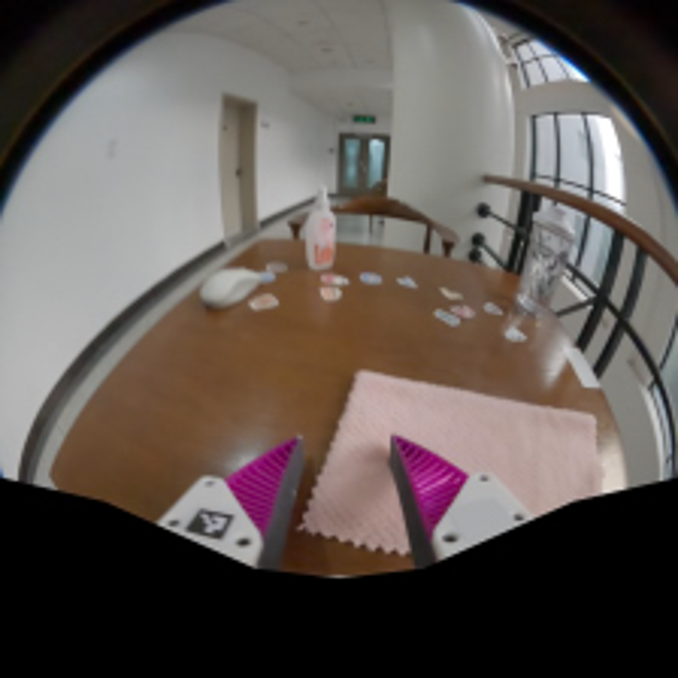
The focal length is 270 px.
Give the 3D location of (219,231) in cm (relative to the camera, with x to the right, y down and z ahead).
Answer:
(-146.3, -130.0, 280.5)

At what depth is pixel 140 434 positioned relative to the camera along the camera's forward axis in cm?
18.5

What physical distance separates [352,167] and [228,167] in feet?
14.025

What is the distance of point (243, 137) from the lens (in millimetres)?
2758

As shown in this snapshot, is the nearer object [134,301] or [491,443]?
[491,443]

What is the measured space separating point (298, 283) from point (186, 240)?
249.3 centimetres

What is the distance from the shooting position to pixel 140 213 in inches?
58.06

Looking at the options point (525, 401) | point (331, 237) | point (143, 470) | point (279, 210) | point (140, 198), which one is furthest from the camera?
point (279, 210)

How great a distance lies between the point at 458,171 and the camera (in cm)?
111.6

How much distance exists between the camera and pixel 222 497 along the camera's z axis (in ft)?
0.269

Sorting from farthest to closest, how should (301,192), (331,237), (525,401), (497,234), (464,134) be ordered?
(301,192), (497,234), (464,134), (331,237), (525,401)

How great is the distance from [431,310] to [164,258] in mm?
2462

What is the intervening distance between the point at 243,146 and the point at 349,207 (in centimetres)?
313.0

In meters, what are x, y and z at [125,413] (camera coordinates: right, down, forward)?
(-0.226, 0.079, 0.199)

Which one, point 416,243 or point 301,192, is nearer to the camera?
point 416,243

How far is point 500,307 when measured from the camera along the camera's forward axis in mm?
403

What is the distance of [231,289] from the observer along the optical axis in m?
0.360

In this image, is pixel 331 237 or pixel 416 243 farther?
pixel 416 243

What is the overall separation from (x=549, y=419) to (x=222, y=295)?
1.450ft

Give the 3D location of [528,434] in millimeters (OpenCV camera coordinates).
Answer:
(179, 91, 190)

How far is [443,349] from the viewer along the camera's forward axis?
0.306 meters

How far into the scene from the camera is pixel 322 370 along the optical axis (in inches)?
10.71

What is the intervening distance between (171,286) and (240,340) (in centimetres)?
237.0
